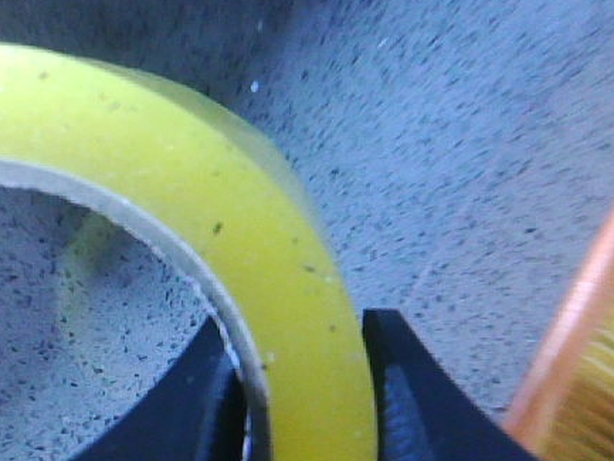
[request] Could you estimate how far point [348, 443] is from the camera?
[reply] Around 9.6 centimetres
[request] Which sits further from the lens, point [190, 220] or point [98, 402]?
[reply] Point [98, 402]
[request] What depth would a depth sensor at the camera report for point [377, 114]?
[reply] Around 24.6 centimetres
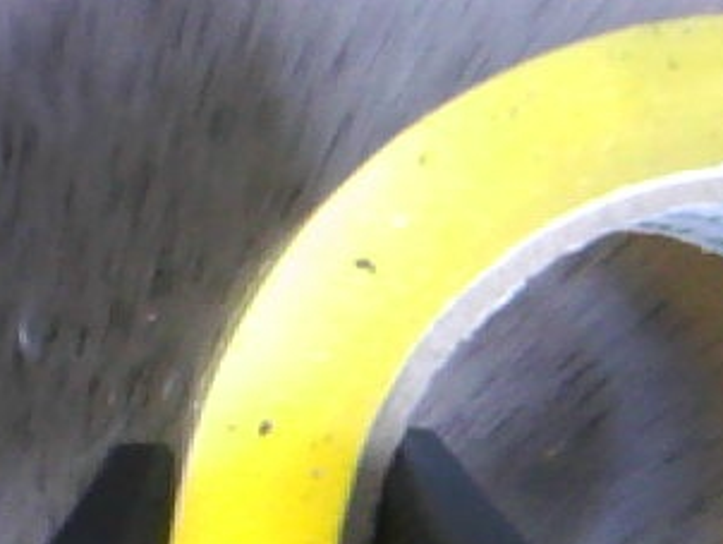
[request] Could you estimate how far point [633, 480] is from the camera?
[reply] Around 18.9 centimetres
[request] Which sits further from the lens, point [168, 375] or point [523, 142]?
[reply] Point [168, 375]
[request] What depth would a depth sensor at the camera report for point [494, 521]?
[reply] Around 9.1 centimetres
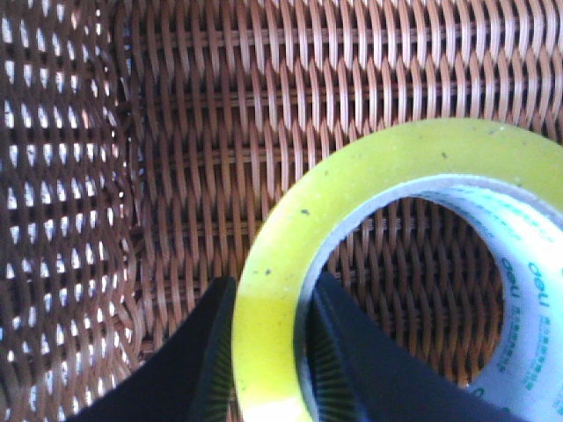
[request] Could you estimate how far point [91, 284] is from the camera?
[reply] Around 14.8 centimetres
[request] Which sits further from the lens, point [467, 111] or point [300, 316]?
[reply] Point [467, 111]
[request] What depth would a depth sensor at the camera report for point [409, 346]?
[reply] Around 16.9 centimetres
